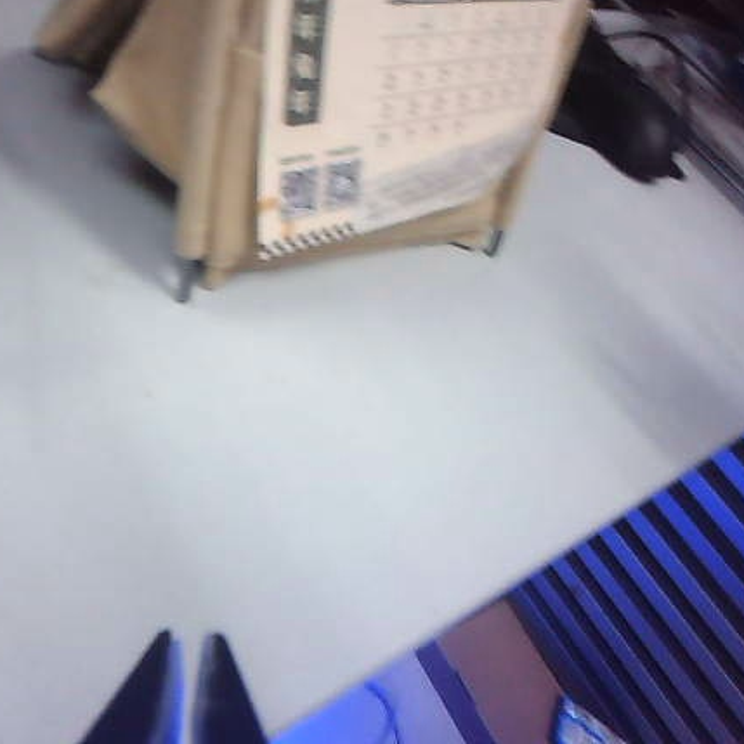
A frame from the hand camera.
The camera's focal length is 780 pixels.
the page @ (418, 85) vs the calendar @ (340, 85) closer to fingers:
The calendar
